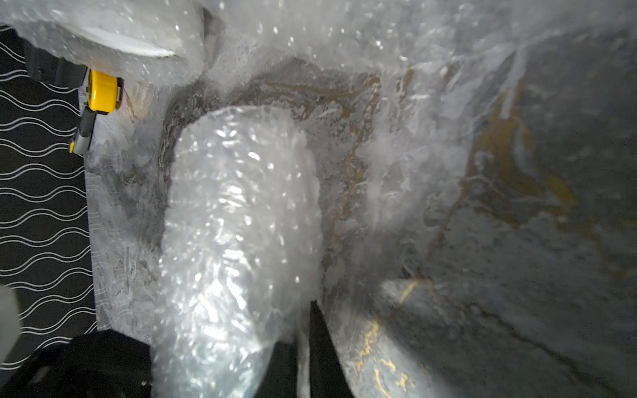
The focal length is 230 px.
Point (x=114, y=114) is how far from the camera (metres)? 0.28 metres
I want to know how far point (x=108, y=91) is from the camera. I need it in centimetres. 26 centimetres
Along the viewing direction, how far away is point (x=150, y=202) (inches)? 9 inches
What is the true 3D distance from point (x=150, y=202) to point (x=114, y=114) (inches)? 6 inches
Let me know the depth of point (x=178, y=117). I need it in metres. 0.19 metres
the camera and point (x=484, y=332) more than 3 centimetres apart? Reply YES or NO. YES
